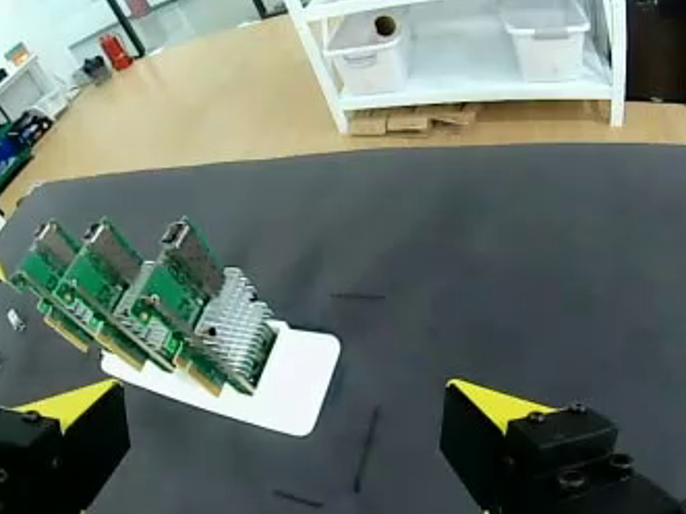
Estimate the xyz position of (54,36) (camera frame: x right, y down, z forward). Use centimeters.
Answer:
(-294.4, -228.5, 338.0)

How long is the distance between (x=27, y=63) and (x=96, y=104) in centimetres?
98.9

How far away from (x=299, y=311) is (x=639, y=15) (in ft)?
5.34

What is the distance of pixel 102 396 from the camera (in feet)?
0.28

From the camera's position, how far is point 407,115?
164.3 centimetres

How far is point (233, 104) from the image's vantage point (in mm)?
2283

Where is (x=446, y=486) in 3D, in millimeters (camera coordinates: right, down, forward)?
(64, 137, 231)

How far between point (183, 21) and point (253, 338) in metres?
4.12

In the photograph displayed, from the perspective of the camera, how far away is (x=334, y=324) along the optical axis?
33.2cm

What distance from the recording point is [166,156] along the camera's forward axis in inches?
83.99

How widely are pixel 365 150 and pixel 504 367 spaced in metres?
0.27

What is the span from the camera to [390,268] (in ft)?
1.15

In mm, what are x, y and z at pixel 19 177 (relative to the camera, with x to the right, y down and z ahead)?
(-2620, -628, 2816)

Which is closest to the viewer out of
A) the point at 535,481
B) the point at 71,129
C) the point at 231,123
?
the point at 535,481

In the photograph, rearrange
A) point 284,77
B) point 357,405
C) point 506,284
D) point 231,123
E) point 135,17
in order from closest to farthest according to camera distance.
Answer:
point 357,405, point 506,284, point 231,123, point 284,77, point 135,17

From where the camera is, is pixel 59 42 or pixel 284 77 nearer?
pixel 284 77

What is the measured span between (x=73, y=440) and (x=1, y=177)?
379.0cm

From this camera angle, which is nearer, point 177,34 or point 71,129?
point 71,129

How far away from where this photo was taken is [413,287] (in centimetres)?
33.2

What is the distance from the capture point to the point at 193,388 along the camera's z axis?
1.063 feet

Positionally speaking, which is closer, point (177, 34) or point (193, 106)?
point (193, 106)

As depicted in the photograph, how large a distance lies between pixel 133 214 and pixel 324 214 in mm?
282

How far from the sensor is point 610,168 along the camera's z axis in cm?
33.8
